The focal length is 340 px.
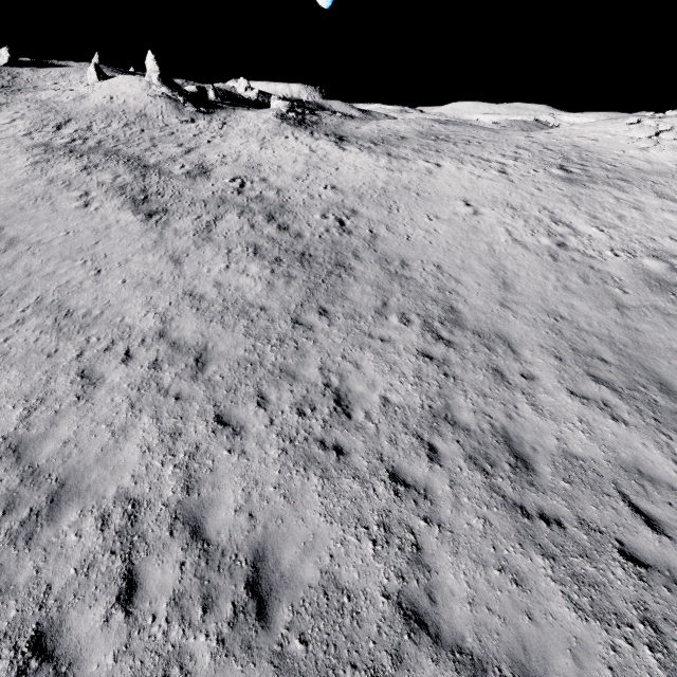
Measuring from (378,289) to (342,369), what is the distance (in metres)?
4.49

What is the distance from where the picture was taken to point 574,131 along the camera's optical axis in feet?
109

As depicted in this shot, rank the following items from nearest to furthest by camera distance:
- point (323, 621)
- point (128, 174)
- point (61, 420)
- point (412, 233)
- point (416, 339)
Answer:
1. point (323, 621)
2. point (61, 420)
3. point (416, 339)
4. point (412, 233)
5. point (128, 174)

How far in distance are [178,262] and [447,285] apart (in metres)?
10.6

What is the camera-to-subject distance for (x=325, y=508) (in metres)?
6.29

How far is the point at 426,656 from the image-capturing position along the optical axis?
15.4 ft

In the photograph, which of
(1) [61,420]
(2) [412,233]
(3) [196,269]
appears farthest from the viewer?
(2) [412,233]

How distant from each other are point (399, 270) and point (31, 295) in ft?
42.9

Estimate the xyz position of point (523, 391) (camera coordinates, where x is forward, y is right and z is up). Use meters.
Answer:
(9.04, 4.93, -1.43)

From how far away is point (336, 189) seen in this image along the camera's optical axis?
813 inches

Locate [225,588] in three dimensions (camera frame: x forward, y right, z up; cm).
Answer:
(521, -173, -385)

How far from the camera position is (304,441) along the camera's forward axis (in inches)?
292

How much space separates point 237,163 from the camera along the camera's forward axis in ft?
78.6

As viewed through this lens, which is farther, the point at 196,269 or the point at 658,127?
the point at 658,127

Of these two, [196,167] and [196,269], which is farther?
[196,167]

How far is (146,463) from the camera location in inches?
268

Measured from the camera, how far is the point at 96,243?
14.1 meters

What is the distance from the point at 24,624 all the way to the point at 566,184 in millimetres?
30338

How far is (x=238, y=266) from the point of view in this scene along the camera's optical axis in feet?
43.7

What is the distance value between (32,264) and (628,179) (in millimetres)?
33947

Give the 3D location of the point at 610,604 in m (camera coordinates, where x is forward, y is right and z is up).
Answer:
(5.31, 4.27, -4.17)

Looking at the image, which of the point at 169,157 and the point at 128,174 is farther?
the point at 169,157

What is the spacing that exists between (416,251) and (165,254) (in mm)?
10612
